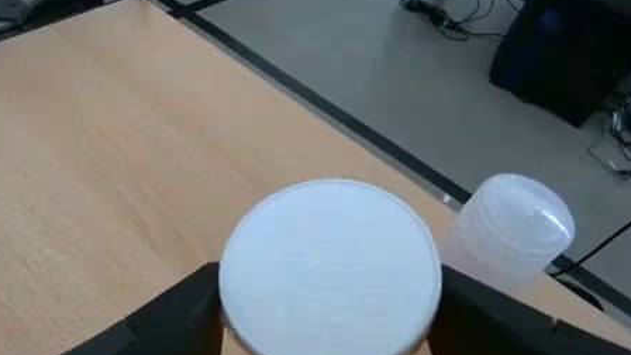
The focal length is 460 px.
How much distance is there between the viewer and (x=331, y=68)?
6.779ft

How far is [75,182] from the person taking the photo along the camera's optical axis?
0.189 meters

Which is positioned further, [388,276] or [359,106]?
[359,106]

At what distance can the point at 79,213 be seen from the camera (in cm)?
18.0

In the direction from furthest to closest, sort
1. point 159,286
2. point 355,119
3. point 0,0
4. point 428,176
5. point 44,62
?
point 355,119, point 428,176, point 0,0, point 44,62, point 159,286

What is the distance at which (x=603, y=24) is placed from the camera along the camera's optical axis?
1.885 metres

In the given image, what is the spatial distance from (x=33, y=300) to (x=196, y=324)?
0.368ft

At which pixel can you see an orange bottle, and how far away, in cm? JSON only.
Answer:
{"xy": [334, 314], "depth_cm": 8.7}

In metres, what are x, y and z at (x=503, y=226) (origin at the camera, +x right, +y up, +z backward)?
(0.057, -0.015, -0.144)

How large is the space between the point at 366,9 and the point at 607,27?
109.3 cm

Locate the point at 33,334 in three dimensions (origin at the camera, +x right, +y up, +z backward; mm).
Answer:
(-97, -54, -146)

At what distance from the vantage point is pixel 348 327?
0.085m

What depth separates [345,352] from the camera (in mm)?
83

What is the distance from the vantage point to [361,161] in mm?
239

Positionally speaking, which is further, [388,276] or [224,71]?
[224,71]

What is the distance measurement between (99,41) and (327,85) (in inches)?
69.16

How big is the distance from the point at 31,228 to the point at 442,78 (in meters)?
2.190

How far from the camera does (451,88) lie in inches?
84.71
